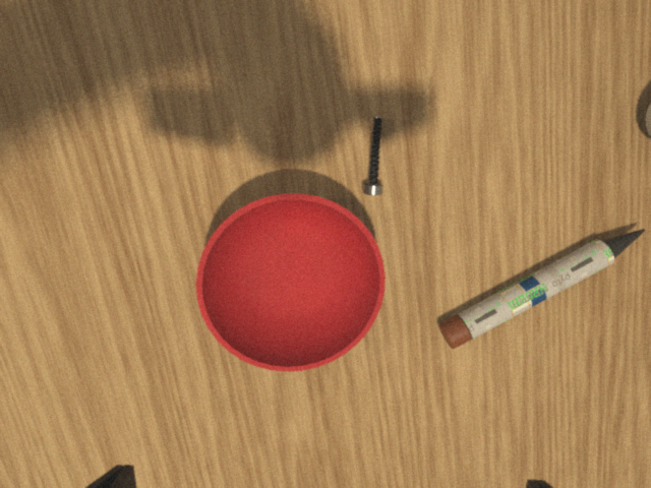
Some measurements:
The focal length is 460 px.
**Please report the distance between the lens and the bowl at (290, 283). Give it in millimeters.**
271

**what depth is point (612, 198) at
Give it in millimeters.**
288

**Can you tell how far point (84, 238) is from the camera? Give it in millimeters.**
253

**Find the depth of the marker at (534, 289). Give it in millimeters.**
279

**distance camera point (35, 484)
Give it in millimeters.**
288

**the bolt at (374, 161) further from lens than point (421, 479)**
nope

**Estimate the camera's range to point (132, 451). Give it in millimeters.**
291

